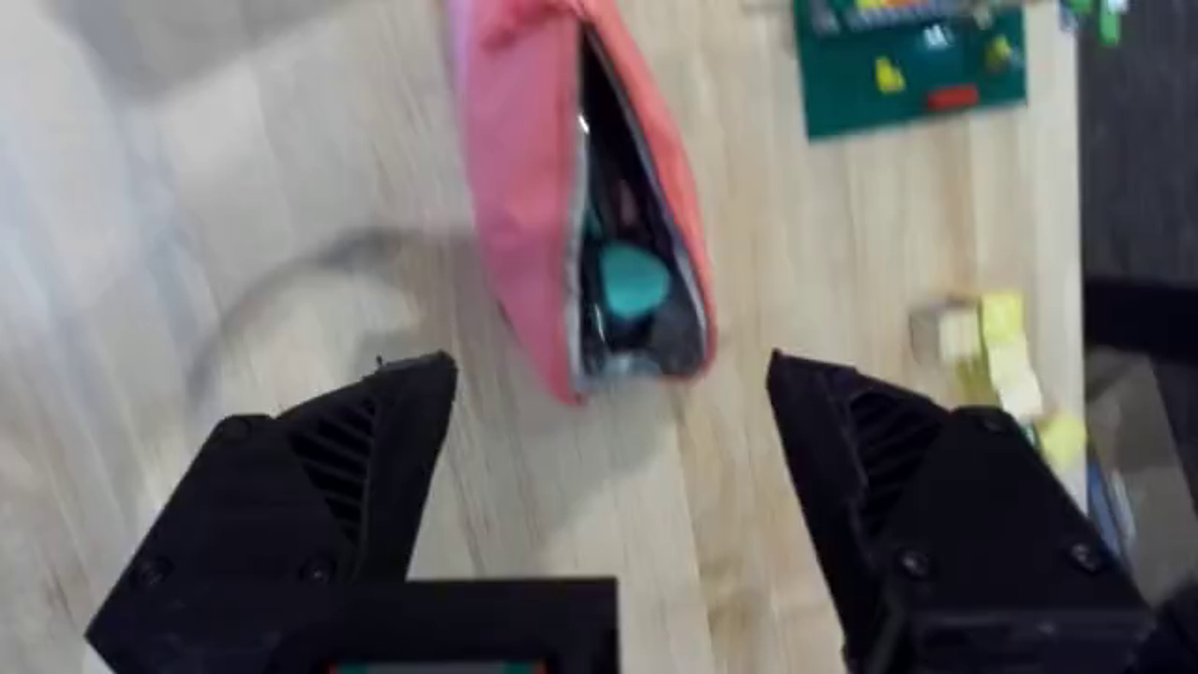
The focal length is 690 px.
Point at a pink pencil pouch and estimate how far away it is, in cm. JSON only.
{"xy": [618, 197], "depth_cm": 36.0}
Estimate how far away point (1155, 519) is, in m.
1.625
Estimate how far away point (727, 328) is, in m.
0.420
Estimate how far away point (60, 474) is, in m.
0.340
